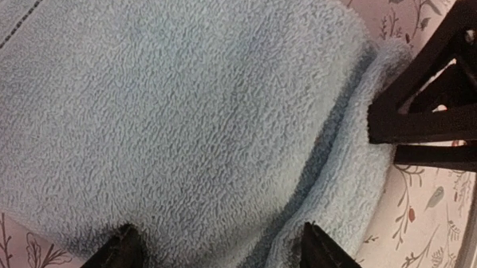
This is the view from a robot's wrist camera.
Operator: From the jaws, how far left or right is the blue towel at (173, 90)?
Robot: Left: 1.8 centimetres
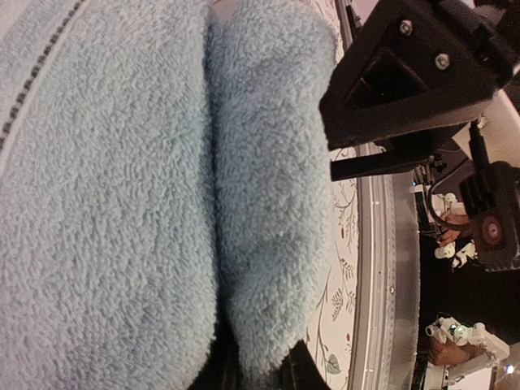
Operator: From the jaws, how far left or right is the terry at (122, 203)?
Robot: Left: 3.5 centimetres
